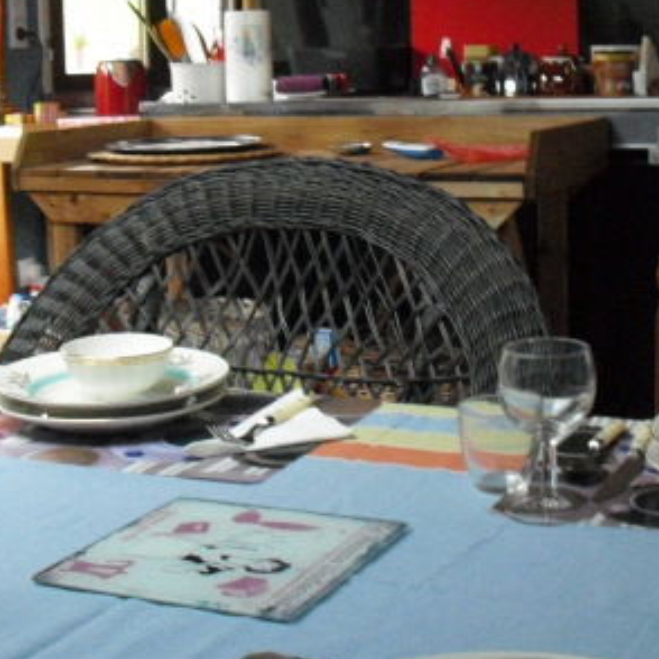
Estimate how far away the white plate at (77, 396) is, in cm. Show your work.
Edge pixels: (0, 388), (229, 376)
Actual size ≈ 23.9 cm
Size in pixels = √((229 - 0)² + (388 - 376)²) = 229 px
Focal length ≈ 1490 px
Depth = focal length × actual size / size in pixels = 1490 × 23.9 / 229 = 155.5 cm
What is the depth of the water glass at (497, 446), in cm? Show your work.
Edge pixels: (493, 396), (493, 495)
Actual size ≈ 8.2 cm
Size in pixels = 495 - 396 = 99 px
Depth = focal length × actual size / size in pixels = 1490 × 8.2 / 99 = 123.4 cm
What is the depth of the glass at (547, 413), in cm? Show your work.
Edge pixels: (548, 336), (544, 522)
Actual size ≈ 14.7 cm
Size in pixels = √((548 - 544)² + (522 - 336)²) = 186 px
Depth = focal length × actual size / size in pixels = 1490 × 14.7 / 186 = 117.8 cm
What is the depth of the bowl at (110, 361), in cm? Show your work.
Edge pixels: (61, 358), (173, 350)
Actual size ≈ 11.3 cm
Size in pixels = √((173 - 61)² + (358 - 350)²) = 112 px
Depth = focal length × actual size / size in pixels = 1490 × 11.3 / 112 = 150.3 cm
